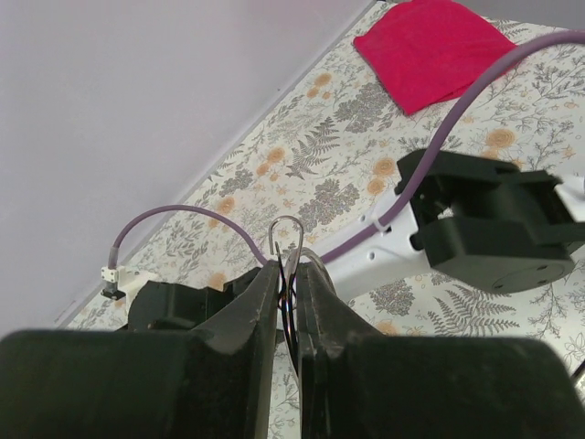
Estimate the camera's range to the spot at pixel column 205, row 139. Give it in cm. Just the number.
79.1

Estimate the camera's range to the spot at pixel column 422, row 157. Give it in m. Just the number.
0.248

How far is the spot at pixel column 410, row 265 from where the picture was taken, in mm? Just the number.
262

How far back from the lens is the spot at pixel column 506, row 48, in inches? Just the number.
24.1

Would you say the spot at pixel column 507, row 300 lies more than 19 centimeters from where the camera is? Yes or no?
Yes.

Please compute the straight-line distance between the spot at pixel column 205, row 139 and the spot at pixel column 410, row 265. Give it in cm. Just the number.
64.1

